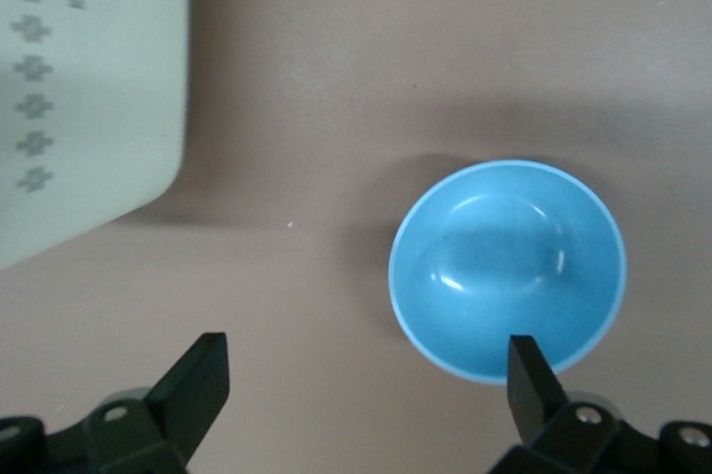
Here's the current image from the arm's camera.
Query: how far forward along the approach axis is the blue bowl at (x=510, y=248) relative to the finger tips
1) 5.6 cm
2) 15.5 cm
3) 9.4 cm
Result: 2) 15.5 cm
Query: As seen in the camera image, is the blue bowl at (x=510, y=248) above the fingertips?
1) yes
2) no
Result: 1) yes
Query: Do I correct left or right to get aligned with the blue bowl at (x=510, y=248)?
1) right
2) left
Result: 1) right
